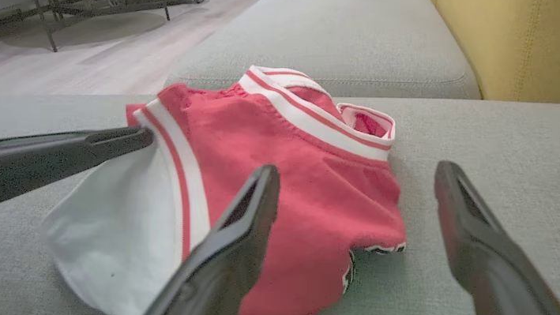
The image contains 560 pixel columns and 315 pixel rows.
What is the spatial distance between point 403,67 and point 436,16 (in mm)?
356

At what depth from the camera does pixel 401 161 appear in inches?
12.55

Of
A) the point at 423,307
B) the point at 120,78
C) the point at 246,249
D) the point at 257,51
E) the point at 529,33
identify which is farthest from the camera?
the point at 120,78

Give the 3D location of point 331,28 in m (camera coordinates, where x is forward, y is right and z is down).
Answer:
(0.756, 0.101, -0.254)

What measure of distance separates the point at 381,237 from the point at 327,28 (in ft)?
2.065

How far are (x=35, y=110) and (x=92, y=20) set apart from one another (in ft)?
8.091

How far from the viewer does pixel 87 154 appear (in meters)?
0.209

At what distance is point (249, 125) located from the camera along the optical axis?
220 mm

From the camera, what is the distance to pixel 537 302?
6.0cm

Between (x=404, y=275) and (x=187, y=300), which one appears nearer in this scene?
(x=187, y=300)

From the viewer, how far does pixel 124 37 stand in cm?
222.8

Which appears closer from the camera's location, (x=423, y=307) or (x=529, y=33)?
(x=423, y=307)

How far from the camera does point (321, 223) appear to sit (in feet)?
0.634

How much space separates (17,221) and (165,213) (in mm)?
171

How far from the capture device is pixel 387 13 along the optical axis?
84.1 cm

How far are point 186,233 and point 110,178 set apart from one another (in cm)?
6.0

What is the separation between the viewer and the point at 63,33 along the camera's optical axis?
2.388m

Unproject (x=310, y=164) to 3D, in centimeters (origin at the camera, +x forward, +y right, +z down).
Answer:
(20.9, 1.6, 0.4)

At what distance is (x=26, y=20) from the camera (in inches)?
109.29

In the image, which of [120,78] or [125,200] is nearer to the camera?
[125,200]

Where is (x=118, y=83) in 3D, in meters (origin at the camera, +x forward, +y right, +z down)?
(1.648, -0.622, -0.293)

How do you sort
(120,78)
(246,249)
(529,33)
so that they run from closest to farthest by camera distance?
(246,249)
(529,33)
(120,78)

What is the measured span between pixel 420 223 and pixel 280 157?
0.114 meters
